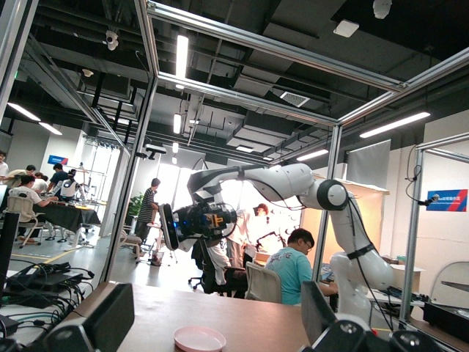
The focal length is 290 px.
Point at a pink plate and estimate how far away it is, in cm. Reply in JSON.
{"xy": [199, 339], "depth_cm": 100.0}
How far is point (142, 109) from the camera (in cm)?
158.2
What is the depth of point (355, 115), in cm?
169.1
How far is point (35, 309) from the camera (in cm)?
103.2
